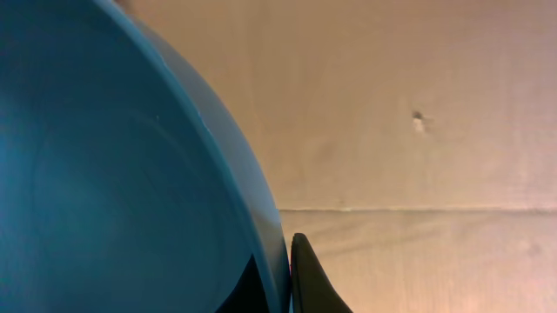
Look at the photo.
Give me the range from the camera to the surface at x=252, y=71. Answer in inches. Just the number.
14.3
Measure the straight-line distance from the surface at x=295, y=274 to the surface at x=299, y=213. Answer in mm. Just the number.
343
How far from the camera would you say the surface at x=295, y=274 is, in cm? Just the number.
7.0
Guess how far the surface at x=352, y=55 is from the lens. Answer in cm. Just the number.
31.7
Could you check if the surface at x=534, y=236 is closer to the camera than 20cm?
No.
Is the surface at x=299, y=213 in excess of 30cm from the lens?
Yes.
